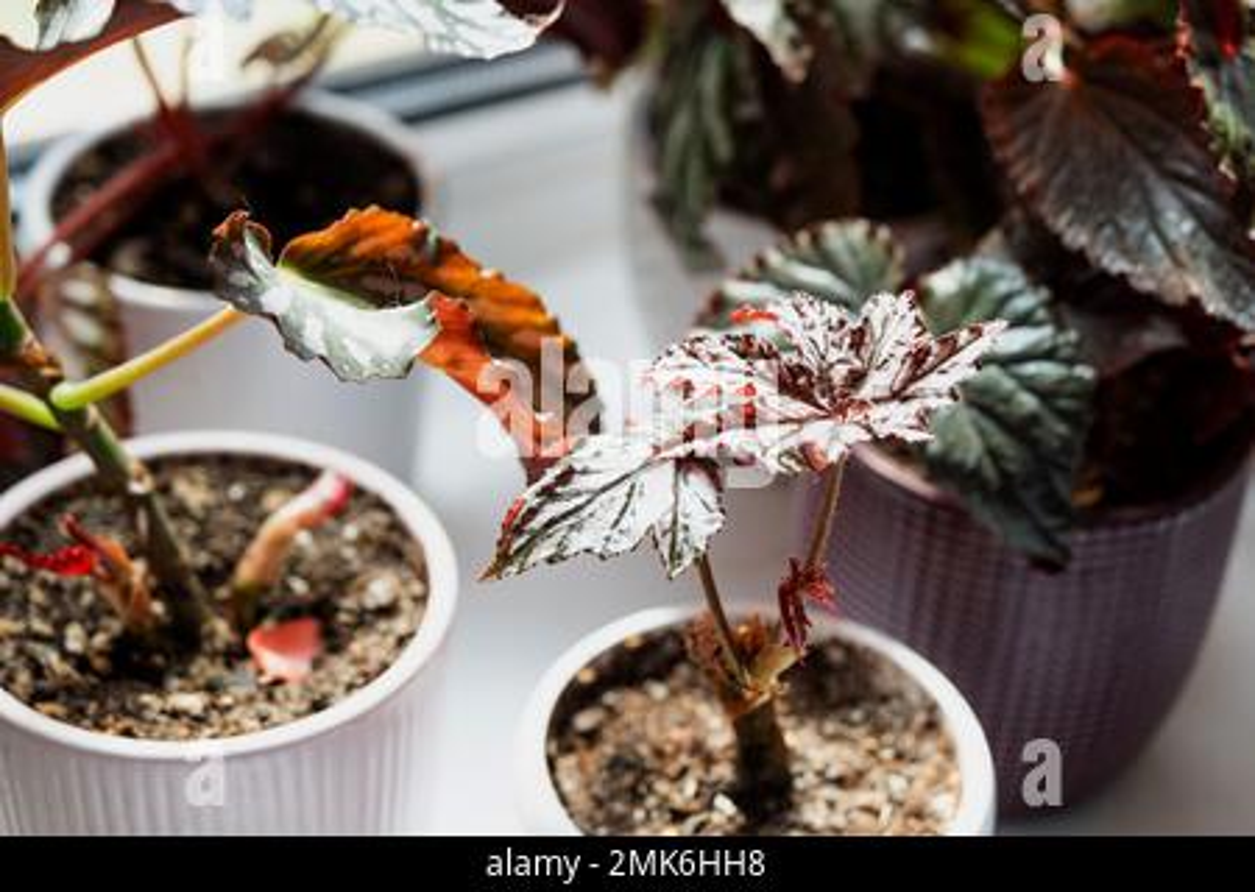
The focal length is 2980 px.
The segment joining the white ceramic pot at column 824, row 625 and the silver spotted leaf at column 810, row 383 has a length of 5 in.
Of the white ceramic pot at column 824, row 625 and the silver spotted leaf at column 810, row 383, the one in front from the camera's view is the silver spotted leaf.
In the real scene, the plant cutting at column 751, row 656 and point column 1155, row 480 are separated by 7 in, point to point.
For the orange leaf at column 408, row 316 versus point column 338, row 411, the deeper object is point column 338, row 411.
The depth of the dark green leaf at column 1010, row 408 is 29 in.
Of point column 1155, row 480 and the plant cutting at column 751, row 656, the one farther from the camera is point column 1155, row 480.
Straight-line distance, the orange leaf at column 408, row 316 to the dark green leaf at column 1010, row 408: 7 in.
